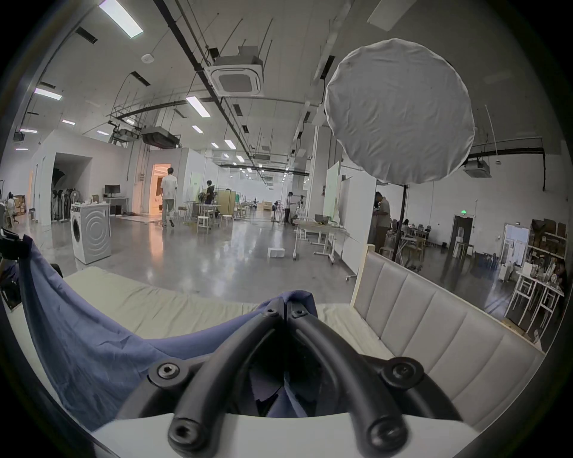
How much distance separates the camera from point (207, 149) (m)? 6.836m
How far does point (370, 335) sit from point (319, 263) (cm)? 255.3cm
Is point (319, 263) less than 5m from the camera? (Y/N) Y
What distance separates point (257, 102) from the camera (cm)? 521.7cm
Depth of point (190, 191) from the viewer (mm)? 6383mm
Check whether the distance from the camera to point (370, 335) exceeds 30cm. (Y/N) Y
